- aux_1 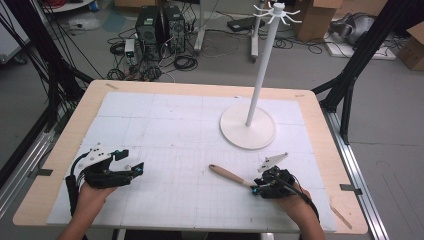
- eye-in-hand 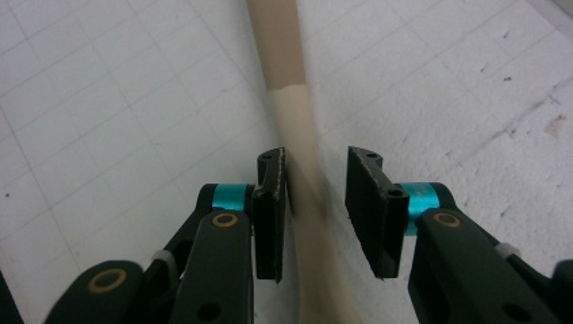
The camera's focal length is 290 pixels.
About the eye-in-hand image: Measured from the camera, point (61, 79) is 13.0 centimetres away.
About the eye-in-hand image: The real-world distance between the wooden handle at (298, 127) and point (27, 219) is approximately 11.5 centimetres.
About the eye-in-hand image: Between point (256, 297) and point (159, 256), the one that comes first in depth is point (159, 256).
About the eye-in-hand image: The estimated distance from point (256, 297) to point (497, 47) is 14.1 centimetres.
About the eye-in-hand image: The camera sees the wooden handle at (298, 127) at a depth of 11.6 centimetres.
